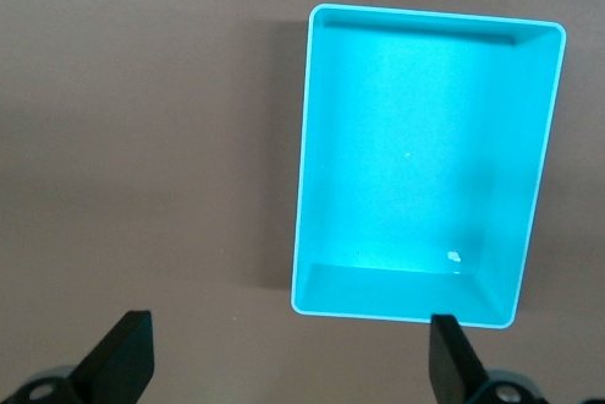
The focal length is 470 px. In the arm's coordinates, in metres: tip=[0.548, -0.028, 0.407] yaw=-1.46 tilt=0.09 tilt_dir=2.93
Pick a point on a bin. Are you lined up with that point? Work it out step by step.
Bin: pixel (416, 151)
Spot straight below the gripper: (323, 134)
Gap right in the picture ≈ 0.110 m
Gap up in the picture ≈ -0.022 m
Picture right, in the arm's axes = (cos(yaw), sin(yaw)) = (cos(-1.46), sin(-1.46)) = (0.111, -0.994)
Picture up, in the arm's axes = (-sin(yaw), cos(yaw)) = (0.994, 0.111)
Move = gap right × picture right + gap up × picture up = 0.110 × (0.111, -0.994) + (-0.022) × (0.994, 0.111) = (-0.010, -0.112) m
New position = tip + move = (0.548, -0.028) + (-0.010, -0.112) = (0.538, -0.140) m
Length of the move = √((-0.010)² + (-0.112)²) = 0.112 m
Lined up (within 0.02 m)? 0.112 ≥ 0.02, so no
